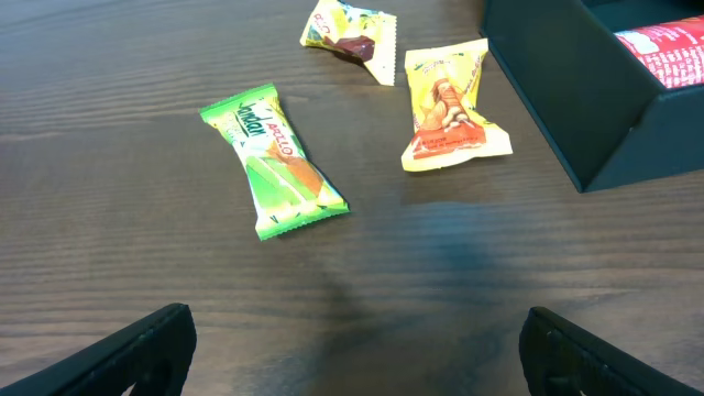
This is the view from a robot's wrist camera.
the spot at column 375, row 144 depth estimate ... 26 centimeters
camera depth of the packets at column 275, row 163 ... 22 centimeters
depth at the spot at column 530, row 155 ... 24 centimeters
d(the packets at column 275, row 163, the spot at column 443, row 65) ... 14 centimeters
the spot at column 385, row 276 depth value ... 21 centimeters
farther one between the spot at column 310, row 149 and the spot at column 272, row 19 ... the spot at column 272, row 19
